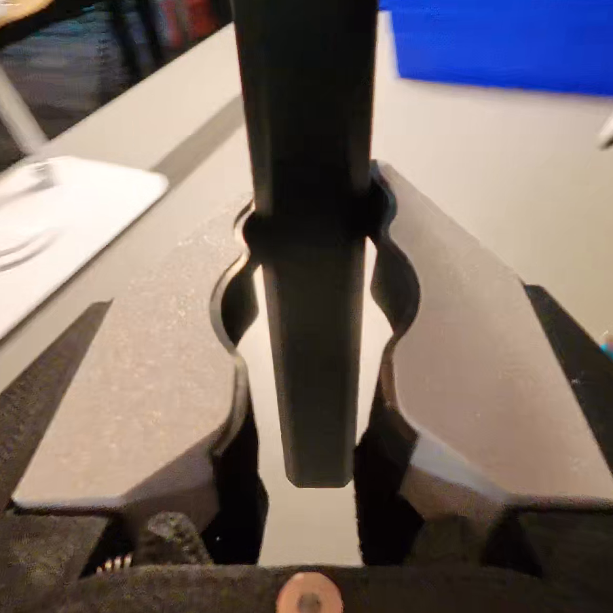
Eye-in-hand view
Tell me if the long black hub at pixel <305, 153> is nearer to the camera than 0.064 metres.
No.
distance camera the surface at <170, 237>
0.430 metres.
Compute the depth of the surface at <128, 113> in camera coordinates.
0.597 metres.
Depth reading at the table at pixel <573, 279>?
0.353 metres.
What's the distance from my viewpoint to the surface at <611, 283>?
0.346 metres.
What is the direct line distance between the surface at <432, 540> and the long black hub at pixel <305, 153>?
0.067 metres.
By how much does the camera's distance to the surface at <506, 214> exceed its distance to the surface at <432, 540>?
0.340 metres.
